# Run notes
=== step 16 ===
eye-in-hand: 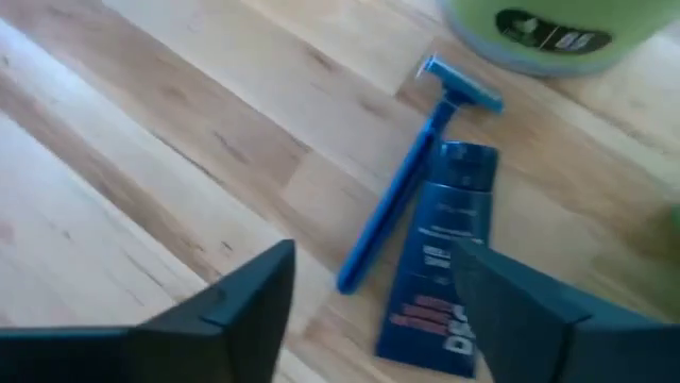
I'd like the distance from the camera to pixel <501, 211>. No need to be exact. approx. 158 mm
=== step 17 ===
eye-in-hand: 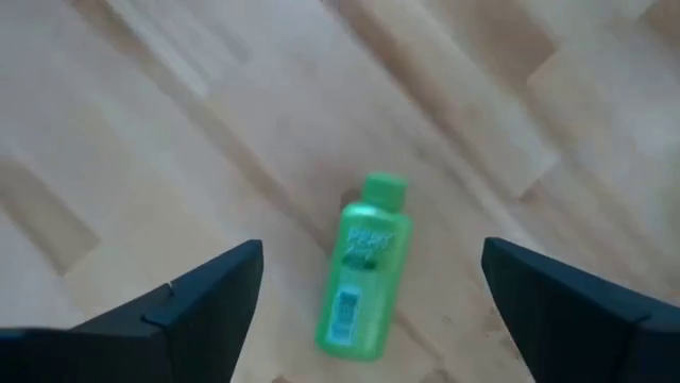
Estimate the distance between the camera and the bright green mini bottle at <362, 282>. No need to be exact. approx. 169 mm
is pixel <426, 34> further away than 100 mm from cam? yes
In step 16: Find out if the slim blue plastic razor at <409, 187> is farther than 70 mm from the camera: yes
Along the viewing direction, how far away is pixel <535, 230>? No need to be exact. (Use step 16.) approx. 155 mm
